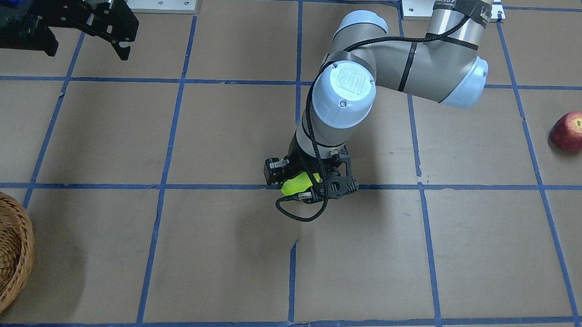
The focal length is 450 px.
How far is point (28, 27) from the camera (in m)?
0.402
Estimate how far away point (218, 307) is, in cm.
74.2
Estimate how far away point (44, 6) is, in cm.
44.7
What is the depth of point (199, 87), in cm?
95.3
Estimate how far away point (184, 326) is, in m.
0.725
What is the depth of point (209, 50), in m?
1.006
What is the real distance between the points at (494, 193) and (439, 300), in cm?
23.3
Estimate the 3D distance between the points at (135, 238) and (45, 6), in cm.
47.8
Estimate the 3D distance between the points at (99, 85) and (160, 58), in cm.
13.7
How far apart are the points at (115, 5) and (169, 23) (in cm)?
57.5
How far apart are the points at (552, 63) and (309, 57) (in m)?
0.561
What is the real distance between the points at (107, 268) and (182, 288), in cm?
13.6
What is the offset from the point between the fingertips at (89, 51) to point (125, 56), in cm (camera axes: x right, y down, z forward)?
4.9, 0.7, -0.7
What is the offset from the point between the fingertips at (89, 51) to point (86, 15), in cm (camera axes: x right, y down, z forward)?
3.9, -2.8, -7.8
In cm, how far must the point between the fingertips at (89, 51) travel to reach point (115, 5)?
11.6
